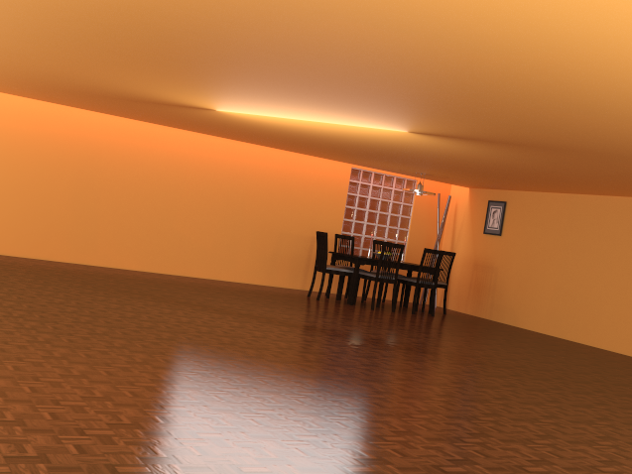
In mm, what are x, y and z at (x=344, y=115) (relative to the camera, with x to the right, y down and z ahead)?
(220, -925, 6687)

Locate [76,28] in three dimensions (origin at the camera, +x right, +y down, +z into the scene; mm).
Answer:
(-1311, -1148, 4887)

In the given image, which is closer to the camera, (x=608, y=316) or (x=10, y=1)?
(x=10, y=1)

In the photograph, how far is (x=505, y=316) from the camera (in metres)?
11.2

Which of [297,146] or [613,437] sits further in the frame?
[297,146]

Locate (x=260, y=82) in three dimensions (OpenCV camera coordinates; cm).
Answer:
(-36, -101, 575)

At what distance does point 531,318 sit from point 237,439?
7967 mm

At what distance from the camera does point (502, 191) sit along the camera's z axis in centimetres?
1154

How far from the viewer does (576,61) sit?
373 centimetres

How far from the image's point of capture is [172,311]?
23.0ft

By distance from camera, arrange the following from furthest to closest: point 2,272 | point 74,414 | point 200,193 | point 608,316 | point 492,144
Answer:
point 200,193, point 608,316, point 2,272, point 492,144, point 74,414

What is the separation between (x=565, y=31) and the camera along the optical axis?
3.28m

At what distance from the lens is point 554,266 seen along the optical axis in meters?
10.5

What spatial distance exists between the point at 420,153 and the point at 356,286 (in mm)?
2458

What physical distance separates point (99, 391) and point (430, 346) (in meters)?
4.02

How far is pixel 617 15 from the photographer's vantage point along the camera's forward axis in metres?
2.96

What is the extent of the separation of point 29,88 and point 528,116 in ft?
16.8

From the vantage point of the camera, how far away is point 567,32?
329cm

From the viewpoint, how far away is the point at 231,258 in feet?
36.4

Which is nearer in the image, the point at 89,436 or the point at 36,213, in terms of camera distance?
the point at 89,436

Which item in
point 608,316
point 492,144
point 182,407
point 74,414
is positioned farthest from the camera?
point 608,316

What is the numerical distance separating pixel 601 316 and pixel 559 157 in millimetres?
3293

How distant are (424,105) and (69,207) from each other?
574 centimetres
